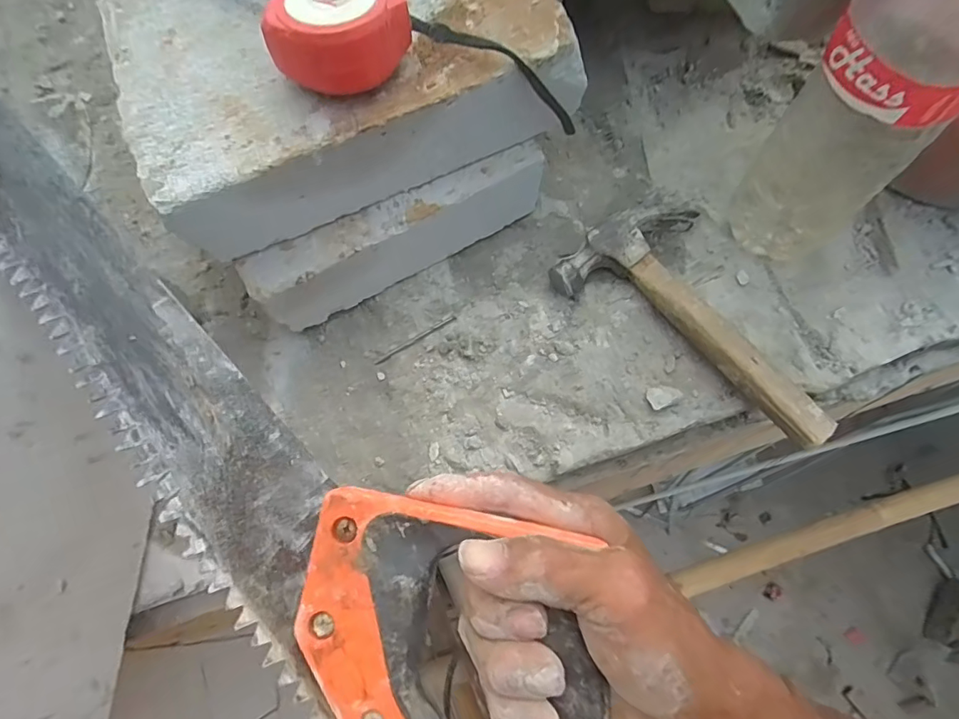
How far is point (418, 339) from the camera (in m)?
0.438
